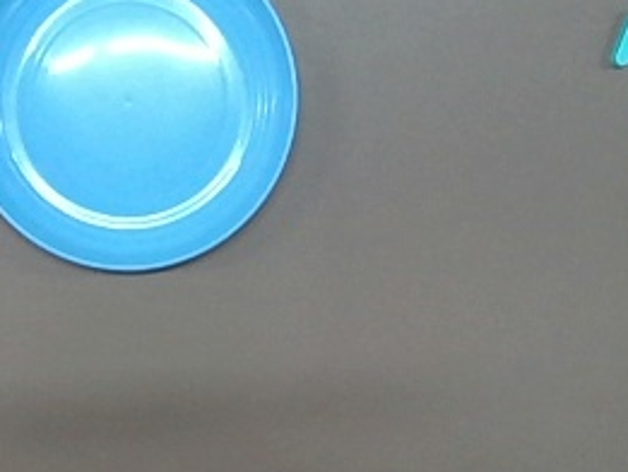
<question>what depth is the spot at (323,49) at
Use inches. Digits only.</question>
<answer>22.6</answer>
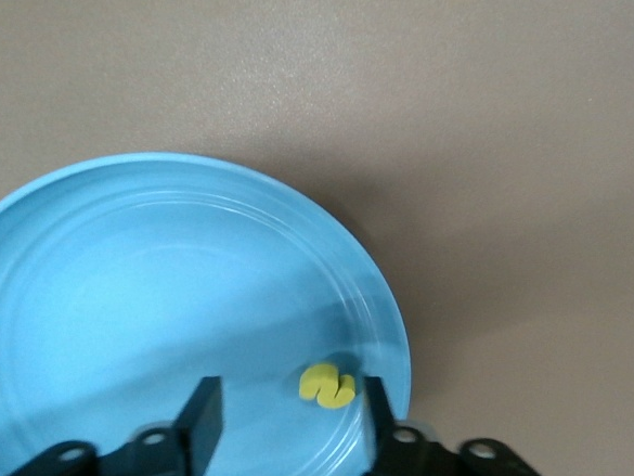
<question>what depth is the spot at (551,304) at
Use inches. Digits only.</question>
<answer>7.9</answer>
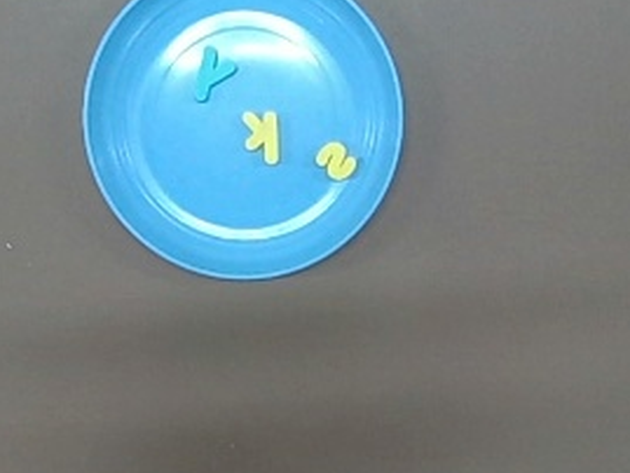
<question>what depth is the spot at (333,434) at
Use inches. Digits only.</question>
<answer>24.2</answer>
